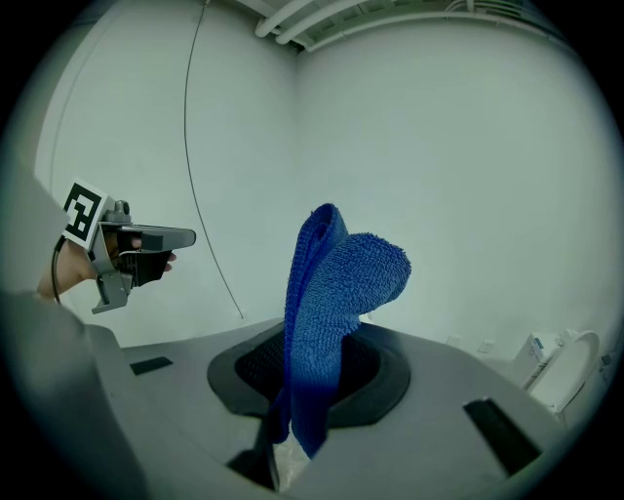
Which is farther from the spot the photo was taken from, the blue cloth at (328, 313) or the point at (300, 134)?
the point at (300, 134)

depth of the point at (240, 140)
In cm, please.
72.2 centimetres

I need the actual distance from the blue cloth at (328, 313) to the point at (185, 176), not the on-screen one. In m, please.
0.867 metres

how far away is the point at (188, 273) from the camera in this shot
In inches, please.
24.3 inches

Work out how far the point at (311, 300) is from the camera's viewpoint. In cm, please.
6.7 centimetres

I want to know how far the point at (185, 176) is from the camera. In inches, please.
21.3 inches

